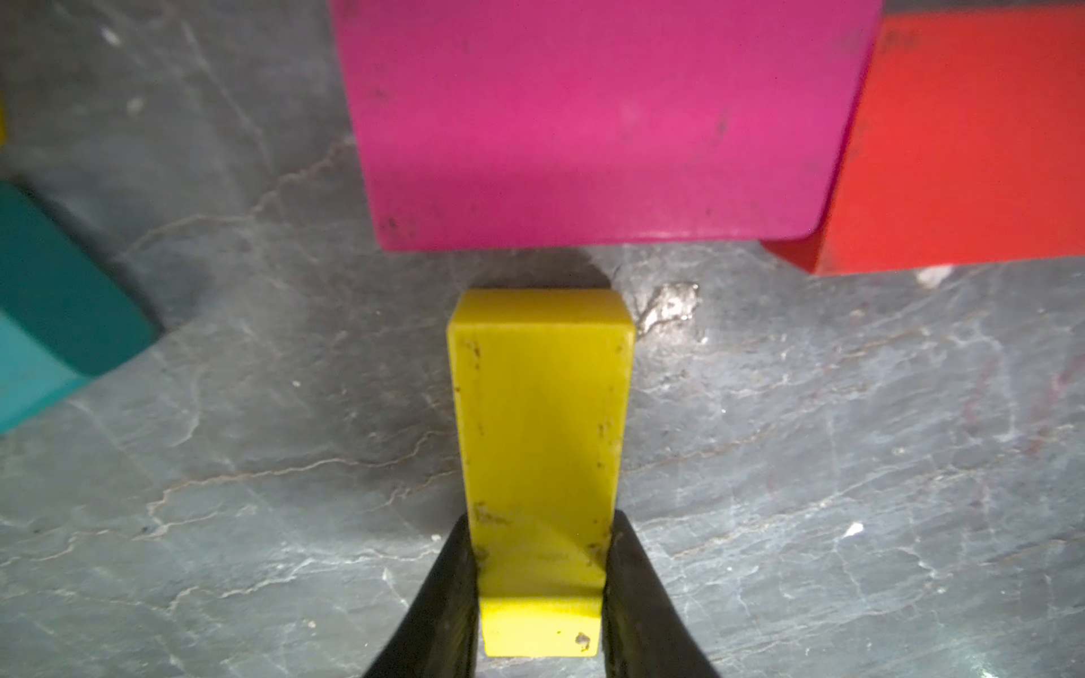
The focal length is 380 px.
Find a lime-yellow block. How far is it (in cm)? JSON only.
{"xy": [540, 347], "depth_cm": 5.9}
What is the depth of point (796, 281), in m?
0.072
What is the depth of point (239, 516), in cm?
9.0
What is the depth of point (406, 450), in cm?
8.4
